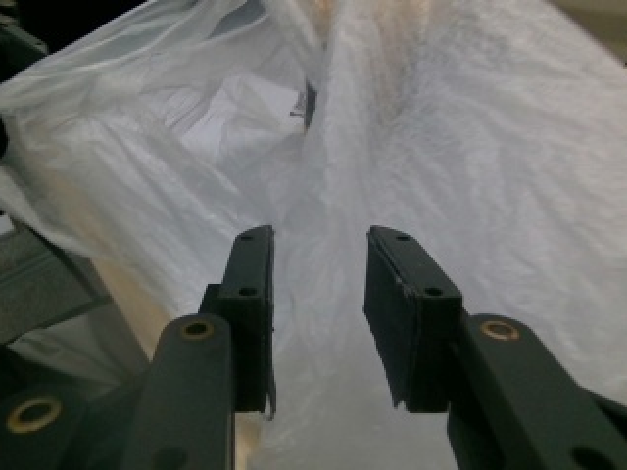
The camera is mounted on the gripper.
estimated depth of the spot at 463,251 (m) = 0.26
measured depth of the spot at 455,308 (m) = 0.07
the spot at 475,235 observed depth (m) = 0.26
